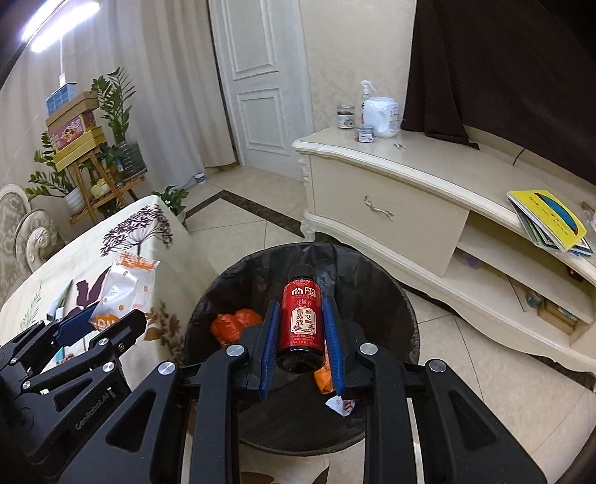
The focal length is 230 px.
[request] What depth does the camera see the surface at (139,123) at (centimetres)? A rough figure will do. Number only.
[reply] 123
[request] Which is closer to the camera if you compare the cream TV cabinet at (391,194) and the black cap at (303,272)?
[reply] black cap
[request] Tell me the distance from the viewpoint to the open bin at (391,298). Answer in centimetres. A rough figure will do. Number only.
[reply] 26
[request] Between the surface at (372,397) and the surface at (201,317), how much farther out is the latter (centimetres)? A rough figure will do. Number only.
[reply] 21
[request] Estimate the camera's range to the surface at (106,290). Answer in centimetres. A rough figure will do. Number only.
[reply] 19
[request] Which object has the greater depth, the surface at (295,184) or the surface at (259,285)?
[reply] surface at (295,184)
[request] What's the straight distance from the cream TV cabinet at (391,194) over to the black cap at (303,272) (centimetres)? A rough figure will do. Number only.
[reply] 62
